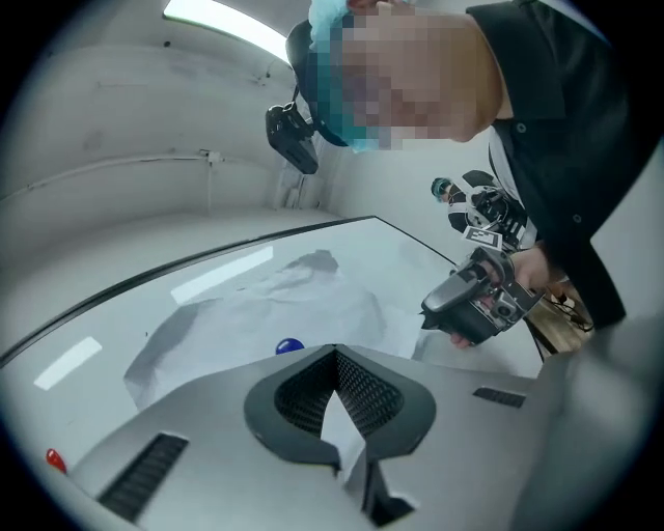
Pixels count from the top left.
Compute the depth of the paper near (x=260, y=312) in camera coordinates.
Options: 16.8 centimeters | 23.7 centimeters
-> 16.8 centimeters
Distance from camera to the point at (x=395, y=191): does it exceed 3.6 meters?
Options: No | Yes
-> No
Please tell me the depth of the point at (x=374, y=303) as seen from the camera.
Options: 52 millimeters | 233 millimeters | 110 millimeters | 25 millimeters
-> 233 millimeters
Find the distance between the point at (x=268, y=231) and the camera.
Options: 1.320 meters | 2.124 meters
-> 1.320 meters
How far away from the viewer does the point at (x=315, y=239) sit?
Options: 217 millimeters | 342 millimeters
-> 342 millimeters
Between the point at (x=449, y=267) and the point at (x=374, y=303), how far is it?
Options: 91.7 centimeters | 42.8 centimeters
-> 42.8 centimeters
